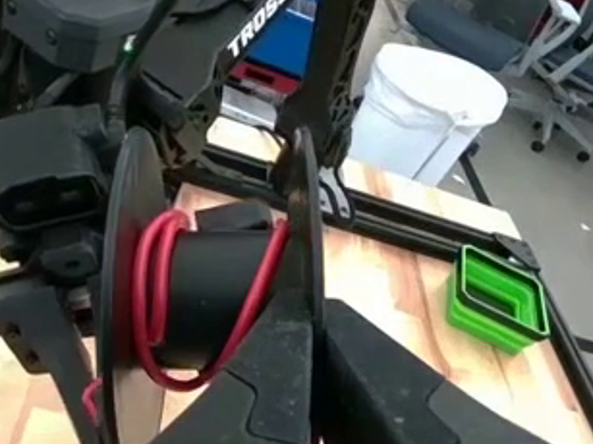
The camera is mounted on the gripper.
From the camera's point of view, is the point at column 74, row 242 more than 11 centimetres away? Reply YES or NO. YES.
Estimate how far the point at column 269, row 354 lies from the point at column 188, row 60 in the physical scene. 33.4 centimetres.
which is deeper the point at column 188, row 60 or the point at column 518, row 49 The point at column 518, row 49.
